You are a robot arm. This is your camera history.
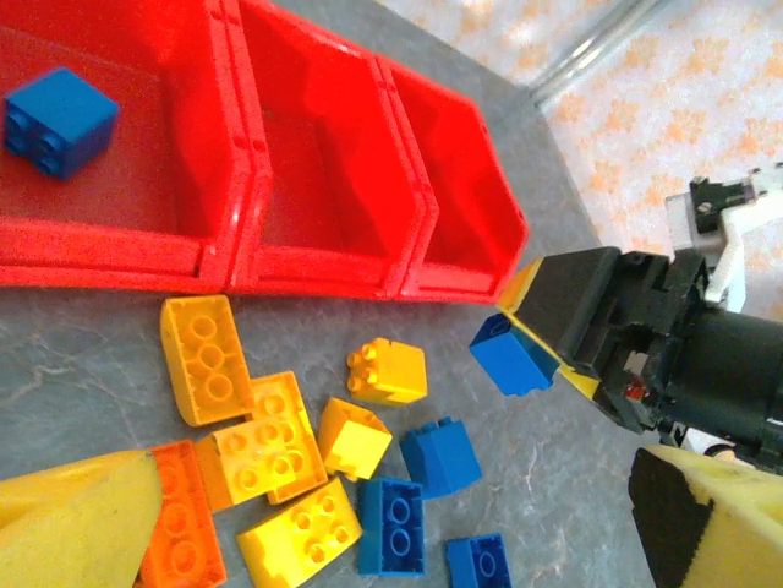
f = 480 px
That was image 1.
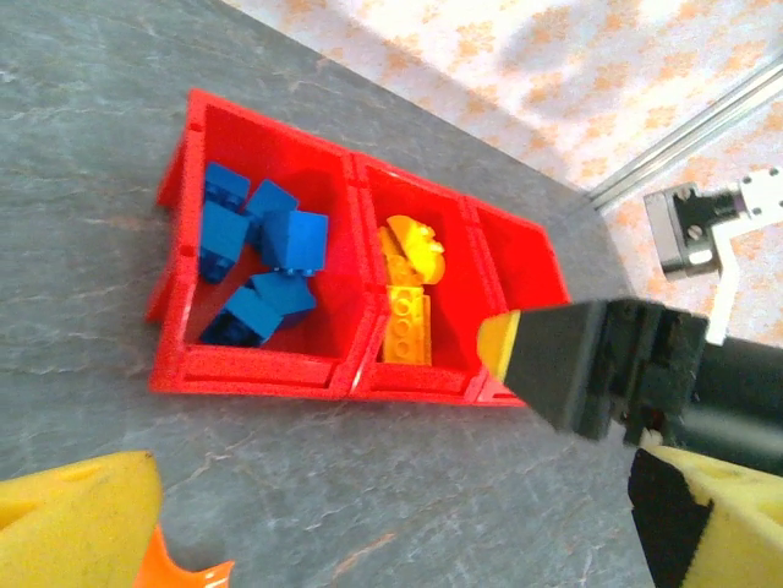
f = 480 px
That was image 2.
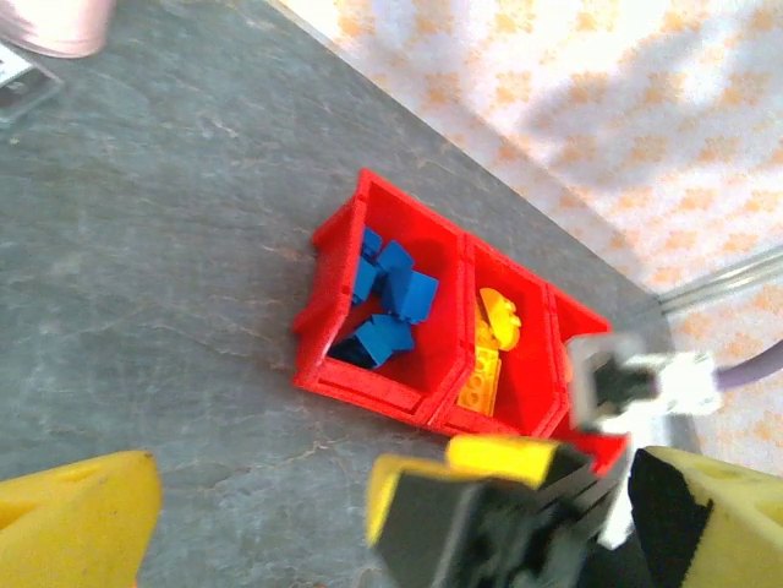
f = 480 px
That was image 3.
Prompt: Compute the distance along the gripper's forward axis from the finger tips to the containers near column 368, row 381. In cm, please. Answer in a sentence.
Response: The fingertips would draw even with the containers near column 368, row 381 after a forward move of 23.0 cm.

